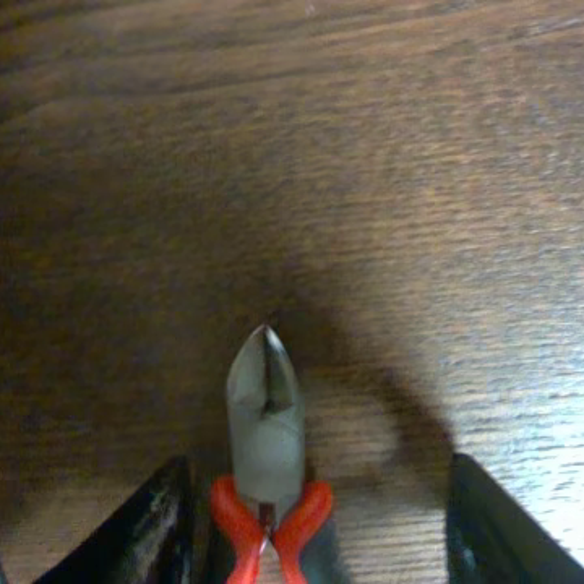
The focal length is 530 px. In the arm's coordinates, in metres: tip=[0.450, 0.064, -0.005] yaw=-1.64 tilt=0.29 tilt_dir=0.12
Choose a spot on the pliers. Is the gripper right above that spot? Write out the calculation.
Pliers: pixel (271, 508)
Going straight down, the gripper lands at: (325, 481)
Gap right in the image ≈ -0.010 m
Gap up in the image ≈ -0.004 m
Image right, in the arm's axes = (cos(yaw), sin(yaw)) = (cos(-1.64), sin(-1.64)) = (-0.069, -0.998)
Image up, in the arm's axes = (-sin(yaw), cos(yaw)) = (0.998, -0.069)
Move = gap right × image right + gap up × image up = -0.010 × (-0.069, -0.998) + (-0.004) × (0.998, -0.069) = (-0.003, 0.010) m
Target = tip + move = (0.450, 0.064) + (-0.003, 0.010) = (0.447, 0.074) m
Distance to move = √((-0.003)² + 0.010²) = 0.010 m
Lined up (within 0.02 m)? 0.010 < 0.02, so yes
